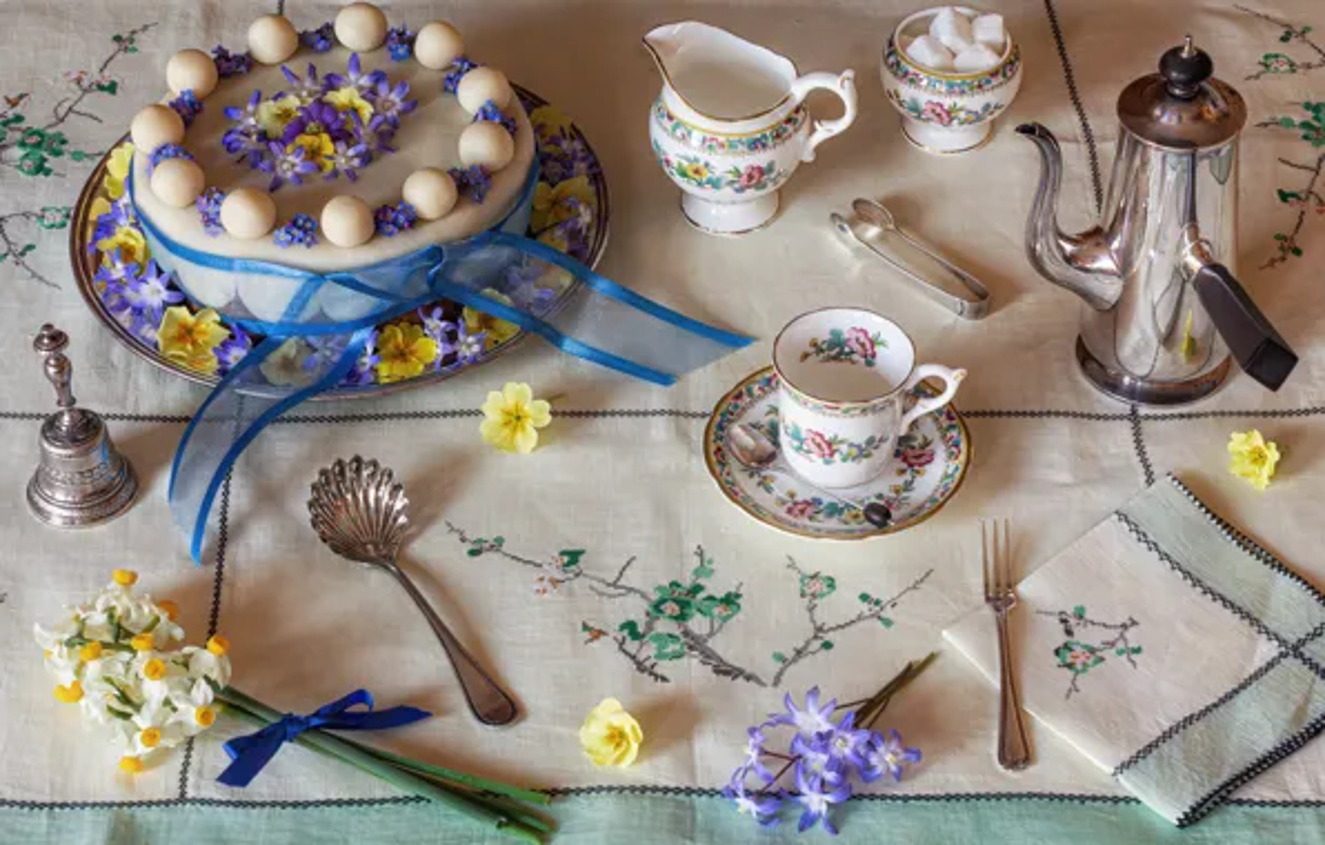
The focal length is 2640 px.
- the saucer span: 13cm.
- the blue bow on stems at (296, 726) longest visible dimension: 10cm.
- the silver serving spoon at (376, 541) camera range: 131cm.
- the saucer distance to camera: 131cm.
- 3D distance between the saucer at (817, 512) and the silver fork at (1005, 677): 13cm.
